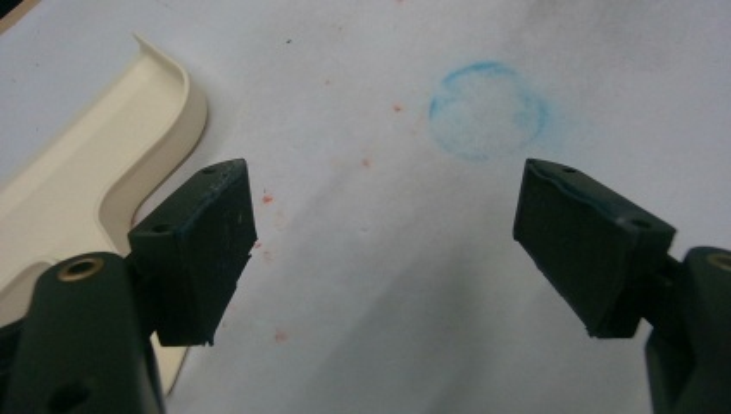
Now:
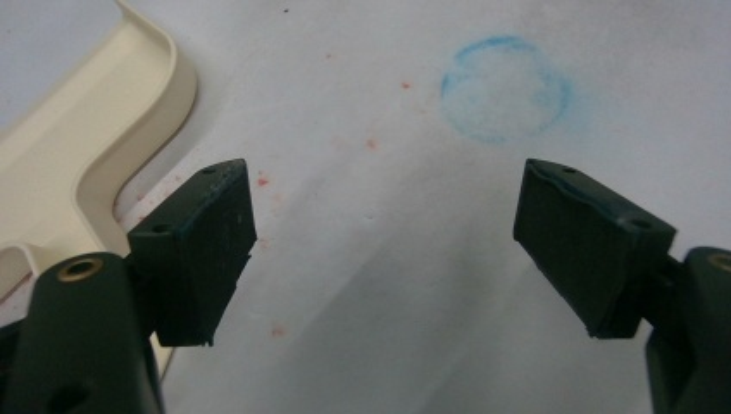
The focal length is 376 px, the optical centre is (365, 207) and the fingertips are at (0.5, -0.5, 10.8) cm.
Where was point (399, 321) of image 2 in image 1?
[392, 326]
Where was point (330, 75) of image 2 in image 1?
[328, 100]
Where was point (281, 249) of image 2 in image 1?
[284, 260]
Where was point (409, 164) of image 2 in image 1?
[400, 181]
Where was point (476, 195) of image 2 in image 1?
[462, 209]
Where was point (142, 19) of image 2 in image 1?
[157, 52]
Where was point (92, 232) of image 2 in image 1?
[113, 247]
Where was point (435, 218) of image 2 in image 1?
[424, 230]
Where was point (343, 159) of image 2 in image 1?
[341, 177]
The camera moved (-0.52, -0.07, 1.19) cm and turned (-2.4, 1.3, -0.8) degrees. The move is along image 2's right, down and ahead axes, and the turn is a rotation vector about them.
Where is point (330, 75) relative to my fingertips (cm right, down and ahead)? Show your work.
In image 1: (328, 100)
Lens distortion: small, but the point shifts too little to triangulate reliably
Estimated depth ≈ 16.4 cm
Right of the camera = (x - centre x) * depth / focal length = (330 - 365) * 16.4 / 376 = -1.5 cm
Down from the camera = (y - centre y) * depth / focal length = (75 - 207) * 16.4 / 376 = -5.8 cm
Offset = (right, down, depth) - fingertips = (-1.5, -5.8, 16.4) - (0.5, -0.5, 10.8) = (-2.0, -5.3, 5.6) cm
Between the fingers? no
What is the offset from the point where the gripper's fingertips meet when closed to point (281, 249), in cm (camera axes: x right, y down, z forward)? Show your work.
In image 1: (284, 260)
Lens distortion: small
With the camera's turn undone = (284, 260) rotated by (2.4, -1.3, 0.8) degrees = (275, 243)
Parallax in x = 275 - 281 = -6 px, too small to triangulate
Estimated depth ≈ 13.6 cm
Right of the camera = (x - centre x) * depth / focal length = (281 - 365) * 13.6 / 376 = -3.0 cm
Down from the camera = (y - centre y) * depth / focal length = (249 - 207) * 13.6 / 376 = 1.5 cm
Offset = (right, down, depth) - fingertips = (-3.0, 1.5, 13.6) - (0.5, -0.5, 10.8) = (-3.5, 2.0, 2.8) cm
Between the fingers? no
